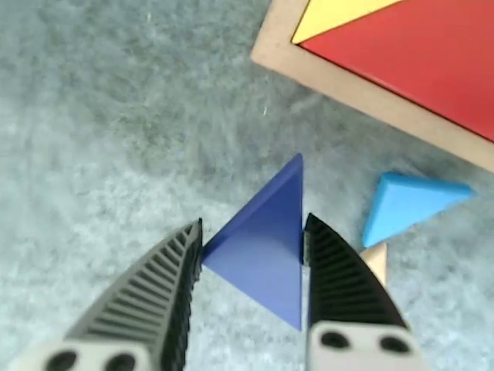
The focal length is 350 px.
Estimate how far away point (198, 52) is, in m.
0.12
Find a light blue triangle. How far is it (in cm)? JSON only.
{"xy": [408, 205], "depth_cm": 14.3}
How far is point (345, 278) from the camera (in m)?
0.09
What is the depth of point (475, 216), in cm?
15.6
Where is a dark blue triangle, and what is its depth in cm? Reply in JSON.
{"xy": [262, 246], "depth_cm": 11.8}
